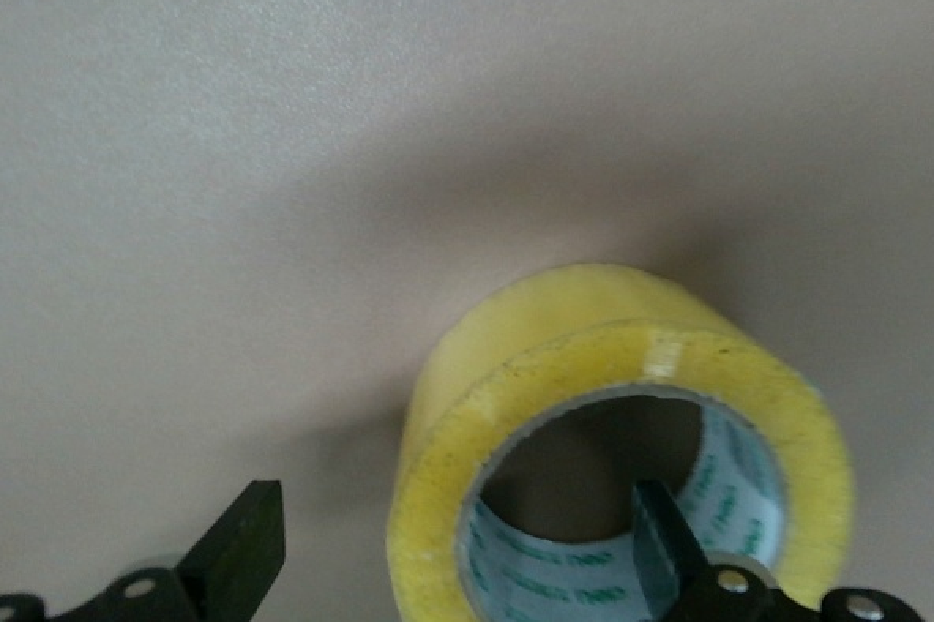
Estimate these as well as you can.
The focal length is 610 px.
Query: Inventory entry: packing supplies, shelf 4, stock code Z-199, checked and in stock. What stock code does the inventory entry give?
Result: The stock code in the entry is Z-199.
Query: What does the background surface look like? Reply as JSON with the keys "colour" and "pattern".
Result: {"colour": "greyish beige", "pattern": "plain"}
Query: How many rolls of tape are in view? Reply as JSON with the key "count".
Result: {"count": 1}
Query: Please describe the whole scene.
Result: A roll of yellow tape with a pale, green-printed core sits on a plain greyish-beige surface, with soft shadows around it. Two black gripper fingers reach in from the bottom edge, and the right one overlaps the opening of the roll.
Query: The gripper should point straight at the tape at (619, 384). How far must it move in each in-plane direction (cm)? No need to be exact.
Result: right by 4 / up by 4
